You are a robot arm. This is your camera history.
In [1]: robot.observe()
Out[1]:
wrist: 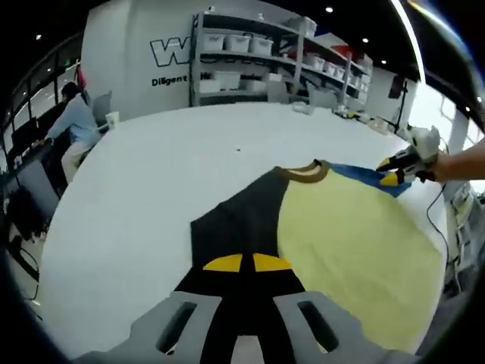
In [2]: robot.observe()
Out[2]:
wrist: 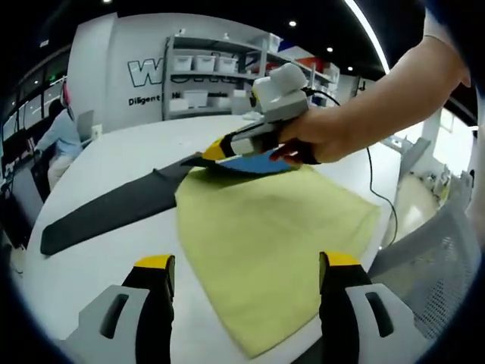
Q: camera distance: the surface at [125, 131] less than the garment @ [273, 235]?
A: No
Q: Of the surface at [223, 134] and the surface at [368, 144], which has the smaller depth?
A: The surface at [368, 144]
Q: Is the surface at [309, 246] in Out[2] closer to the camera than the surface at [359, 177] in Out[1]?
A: Yes
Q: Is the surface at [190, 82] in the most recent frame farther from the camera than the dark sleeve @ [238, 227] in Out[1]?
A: Yes
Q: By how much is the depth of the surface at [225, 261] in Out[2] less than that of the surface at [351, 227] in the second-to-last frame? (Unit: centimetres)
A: 4.0 cm
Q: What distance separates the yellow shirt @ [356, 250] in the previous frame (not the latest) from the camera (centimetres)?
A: 17.7 cm
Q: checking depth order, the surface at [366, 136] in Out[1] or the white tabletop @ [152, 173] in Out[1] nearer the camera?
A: The white tabletop @ [152, 173] in Out[1]
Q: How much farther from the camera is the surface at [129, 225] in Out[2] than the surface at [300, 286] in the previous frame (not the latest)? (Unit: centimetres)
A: 12.6 cm
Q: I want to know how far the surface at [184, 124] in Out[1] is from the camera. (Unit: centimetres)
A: 53.8 cm
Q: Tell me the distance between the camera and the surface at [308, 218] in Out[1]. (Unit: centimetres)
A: 22.3 cm
